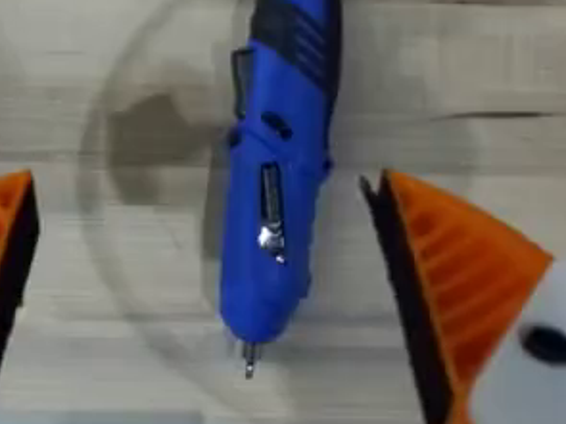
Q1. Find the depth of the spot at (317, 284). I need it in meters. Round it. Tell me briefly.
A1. The spot at (317, 284) has a depth from the camera of 0.40 meters.

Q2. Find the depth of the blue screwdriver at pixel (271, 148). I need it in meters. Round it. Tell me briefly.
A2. The blue screwdriver at pixel (271, 148) has a depth from the camera of 0.34 meters.

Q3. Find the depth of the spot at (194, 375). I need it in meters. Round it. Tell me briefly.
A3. The spot at (194, 375) has a depth from the camera of 0.41 meters.

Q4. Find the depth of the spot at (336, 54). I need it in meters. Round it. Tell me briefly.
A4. The spot at (336, 54) has a depth from the camera of 0.35 meters.

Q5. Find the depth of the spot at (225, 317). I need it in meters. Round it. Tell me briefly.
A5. The spot at (225, 317) has a depth from the camera of 0.36 meters.

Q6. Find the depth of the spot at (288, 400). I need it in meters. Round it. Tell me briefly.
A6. The spot at (288, 400) has a depth from the camera of 0.42 meters.

